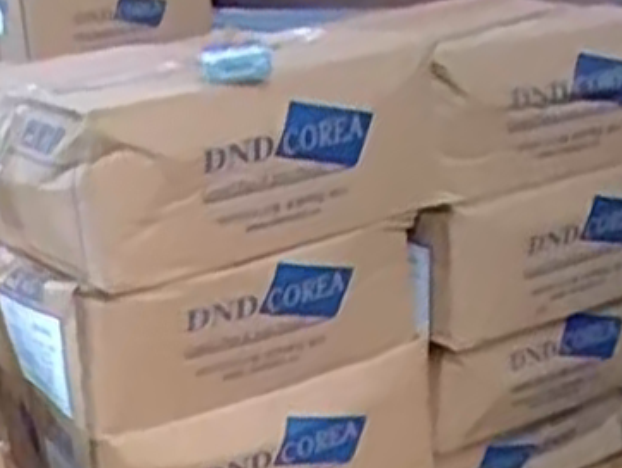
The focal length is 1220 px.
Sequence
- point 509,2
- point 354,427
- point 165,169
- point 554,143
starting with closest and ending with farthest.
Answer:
point 165,169 < point 354,427 < point 554,143 < point 509,2

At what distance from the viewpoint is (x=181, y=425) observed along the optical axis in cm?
93.5

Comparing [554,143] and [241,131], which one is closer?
[241,131]

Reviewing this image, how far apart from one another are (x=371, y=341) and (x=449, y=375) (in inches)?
4.67

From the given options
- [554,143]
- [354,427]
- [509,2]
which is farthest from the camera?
[509,2]

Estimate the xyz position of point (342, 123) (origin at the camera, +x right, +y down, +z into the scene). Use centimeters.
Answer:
(2.4, -8.6, 96.3)

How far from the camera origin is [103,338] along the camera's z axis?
896 mm

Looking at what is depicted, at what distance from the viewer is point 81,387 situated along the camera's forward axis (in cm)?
91.4

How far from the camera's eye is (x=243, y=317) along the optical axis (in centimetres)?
94.5

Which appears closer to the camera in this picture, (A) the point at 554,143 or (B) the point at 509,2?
(A) the point at 554,143

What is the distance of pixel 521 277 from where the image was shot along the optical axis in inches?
44.06

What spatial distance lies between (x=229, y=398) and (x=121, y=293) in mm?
139

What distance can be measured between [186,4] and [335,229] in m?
1.22

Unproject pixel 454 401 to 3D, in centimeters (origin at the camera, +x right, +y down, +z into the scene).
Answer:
(13.5, 15.8, 115.7)

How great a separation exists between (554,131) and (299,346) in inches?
12.68

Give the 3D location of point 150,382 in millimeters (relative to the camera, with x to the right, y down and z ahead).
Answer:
(-122, 113, 919)

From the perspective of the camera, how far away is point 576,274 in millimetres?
1149

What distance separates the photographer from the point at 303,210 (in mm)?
965

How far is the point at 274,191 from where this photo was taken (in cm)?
94.2

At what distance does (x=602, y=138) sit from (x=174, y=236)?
493 mm

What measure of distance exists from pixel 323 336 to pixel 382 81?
0.22 m

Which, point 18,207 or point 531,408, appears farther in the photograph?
point 531,408

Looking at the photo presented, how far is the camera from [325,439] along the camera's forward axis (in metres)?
1.01
